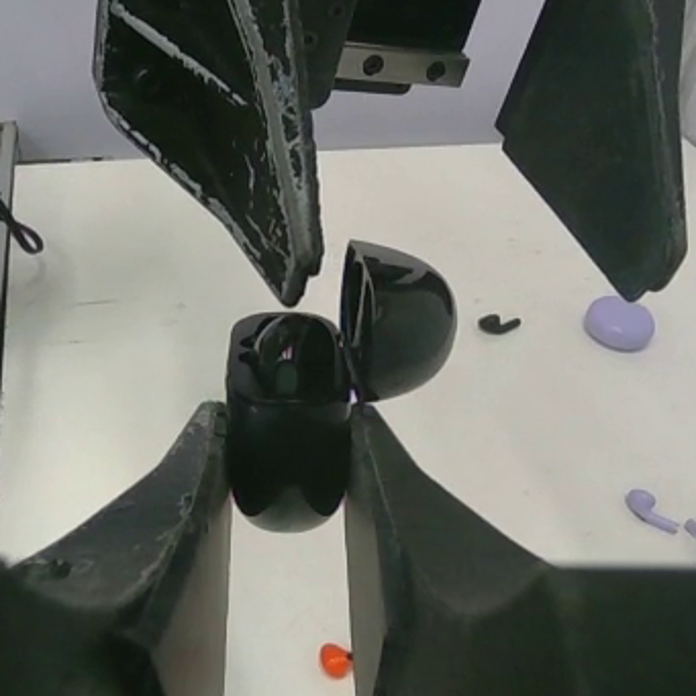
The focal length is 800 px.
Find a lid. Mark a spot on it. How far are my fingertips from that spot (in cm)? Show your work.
Where the fingertips would meet: at (293, 420), depth ≈ 14.9 cm
Lid: at (401, 321), depth ≈ 12.7 cm
Ahead = object depth - fingertip depth = 12.7 - 14.9 = -2.2 cm
Right of the fingertips ≈ 1.7 cm
Down from the fingertips ≈ -1.8 cm
Straight-line distance = √(ahead² + right² + down²) = √((-2.2)² + 1.7² + (-1.8)²) = 3.3 cm
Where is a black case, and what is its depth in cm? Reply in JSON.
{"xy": [286, 488], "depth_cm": 12.6}
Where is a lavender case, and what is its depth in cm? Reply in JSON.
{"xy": [619, 321], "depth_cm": 57.8}
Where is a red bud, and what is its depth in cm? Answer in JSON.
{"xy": [335, 660], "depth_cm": 37.9}
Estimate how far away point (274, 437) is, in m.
0.122
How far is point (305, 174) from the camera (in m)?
0.136
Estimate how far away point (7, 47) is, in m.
0.729
